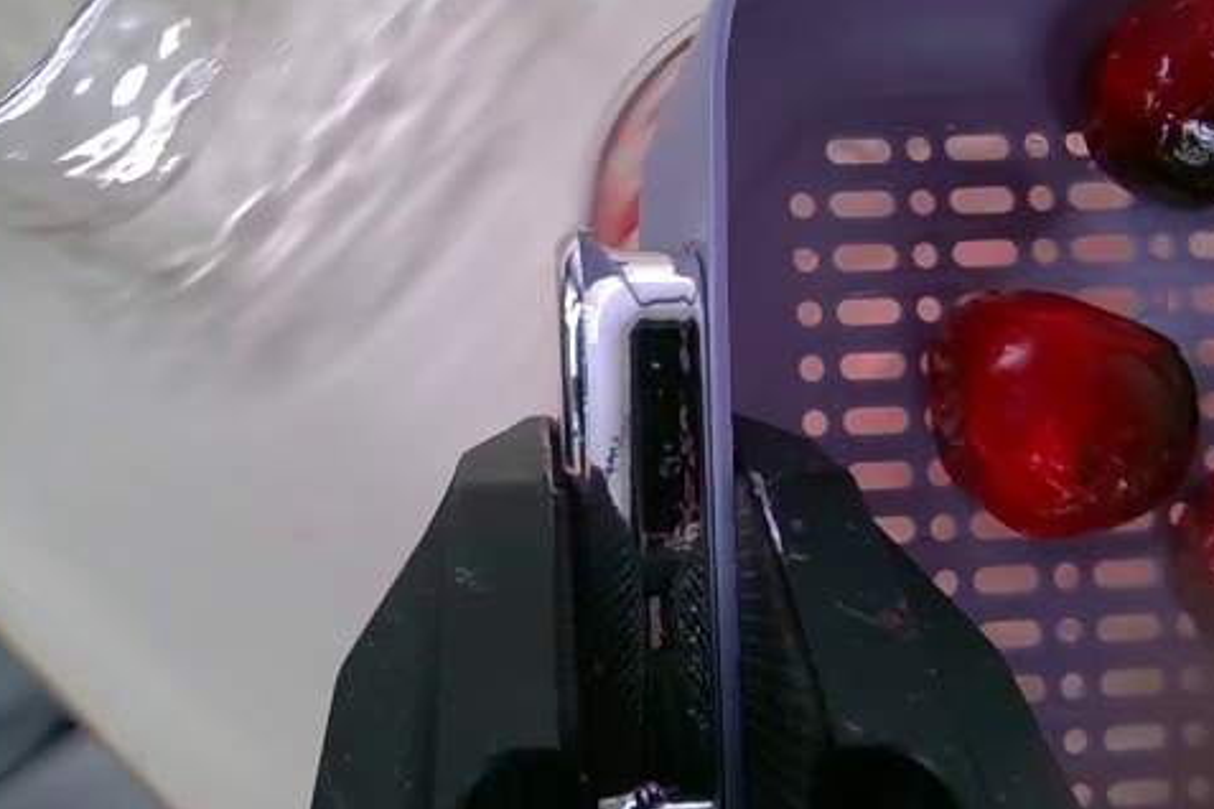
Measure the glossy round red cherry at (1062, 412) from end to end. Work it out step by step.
Real size ≈ 3.1 cm
Edges: (1062, 296), (1062, 535)
Size in the image = 535 - 296 = 239 px
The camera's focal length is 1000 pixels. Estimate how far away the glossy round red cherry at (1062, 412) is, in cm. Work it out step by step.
Distance from the camera = focal length · real size / size in the image = 1000 · 3.1 / 239 = 13.0 cm
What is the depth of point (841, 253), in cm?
14.4
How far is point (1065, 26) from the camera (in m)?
0.137
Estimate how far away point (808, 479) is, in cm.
7.6
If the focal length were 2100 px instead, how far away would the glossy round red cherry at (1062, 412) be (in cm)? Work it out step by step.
Distance from the camera = focal length · real size / size in the image = 2100 · 3.1 / 239 = 27.2 cm
